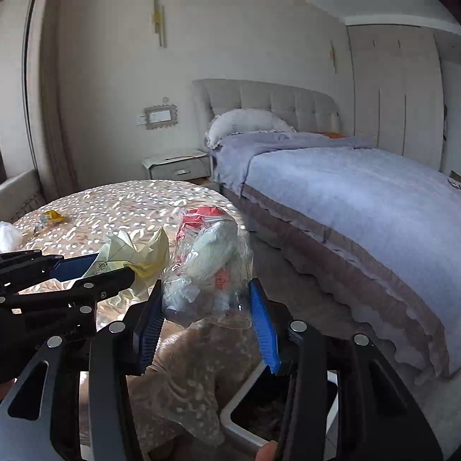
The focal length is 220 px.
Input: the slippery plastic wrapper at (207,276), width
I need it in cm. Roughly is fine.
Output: approximately 4 centimetres
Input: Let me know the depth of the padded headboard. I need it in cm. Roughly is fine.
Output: approximately 195 centimetres
